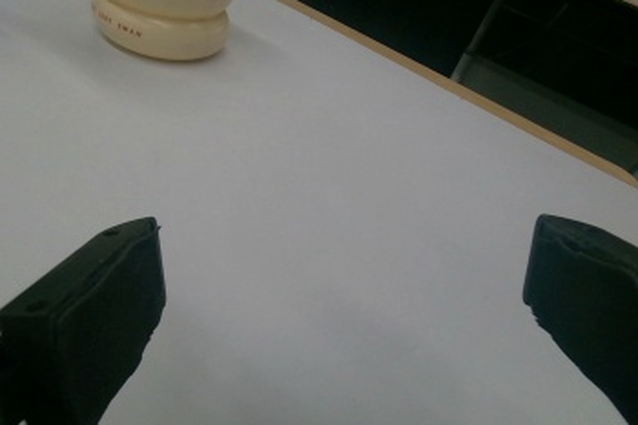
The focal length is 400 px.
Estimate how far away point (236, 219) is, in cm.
20.8
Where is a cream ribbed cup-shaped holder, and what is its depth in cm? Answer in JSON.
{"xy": [166, 22], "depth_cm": 28.2}
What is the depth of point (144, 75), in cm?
28.4
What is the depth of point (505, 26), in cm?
152.1
